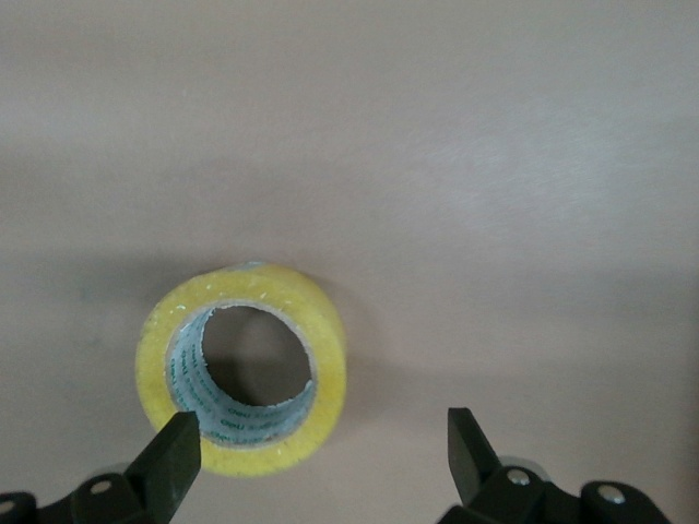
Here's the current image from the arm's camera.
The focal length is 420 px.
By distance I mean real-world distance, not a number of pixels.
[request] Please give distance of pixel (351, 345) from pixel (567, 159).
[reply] ~17.1 centimeters
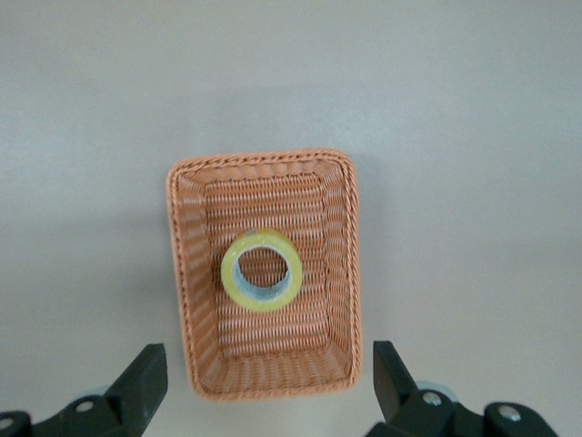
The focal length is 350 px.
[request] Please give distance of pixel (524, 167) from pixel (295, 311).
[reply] ~40.3 centimeters
